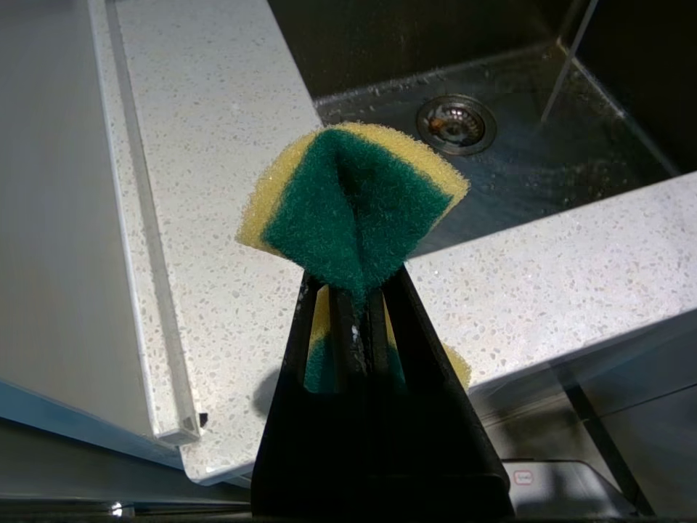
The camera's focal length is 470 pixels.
Find the depth of the surface at (665, 234). Roughly is fine.
Answer:
0.38 m
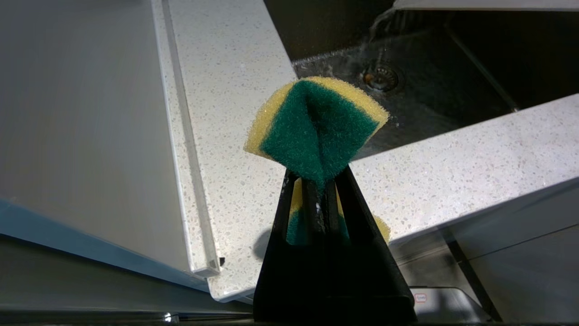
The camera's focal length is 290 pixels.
Find the depth of the pale speckled stone countertop at pixel (226, 91). Roughly is fine.
Answer:
0.41 m
